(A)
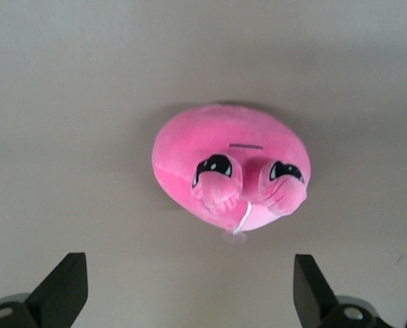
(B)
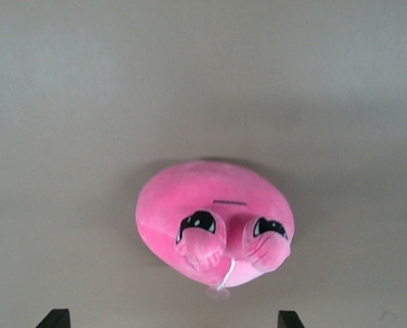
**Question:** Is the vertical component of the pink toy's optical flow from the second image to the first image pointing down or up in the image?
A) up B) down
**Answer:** A

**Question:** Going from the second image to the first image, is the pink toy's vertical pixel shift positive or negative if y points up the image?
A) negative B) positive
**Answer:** B

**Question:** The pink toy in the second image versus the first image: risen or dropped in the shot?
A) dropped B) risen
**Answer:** A

